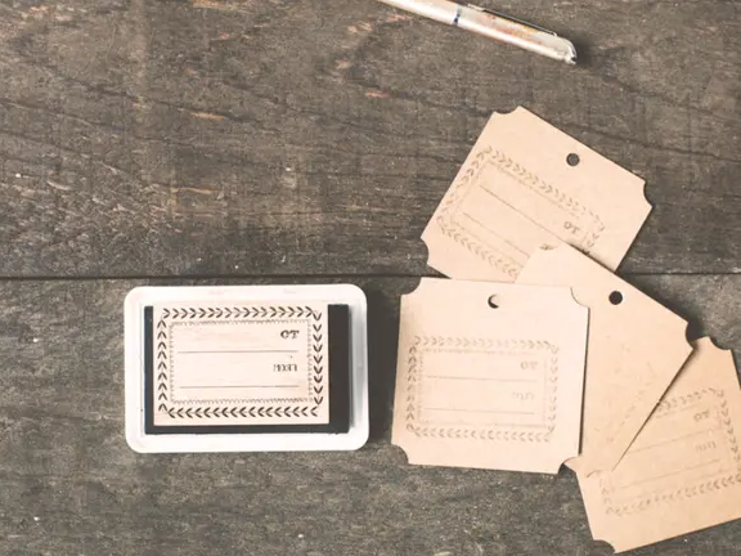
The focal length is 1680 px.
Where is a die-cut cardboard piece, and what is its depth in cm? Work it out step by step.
Location: (615, 353)
Edge pixels: (584, 255), (628, 445)
Apparent size = sqrt((628 - 584)^2 + (445 - 255)^2) = 195 px
Real size: about 8.1 cm
Depth = focal length * real size / apparent size = 1680 * 8.1 / 195 = 69.8 cm
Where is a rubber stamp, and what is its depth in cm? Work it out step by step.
Location: (246, 370)
Edge pixels: (125, 367), (364, 370)
Apparent size = sqrt((364 - 125)^2 + (370 - 367)^2) = 239 px
Real size: about 9.8 cm
Depth = focal length * real size / apparent size = 1680 * 9.8 / 239 = 68.9 cm
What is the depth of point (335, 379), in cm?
68.0
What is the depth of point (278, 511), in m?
0.700
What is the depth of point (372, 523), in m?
0.700
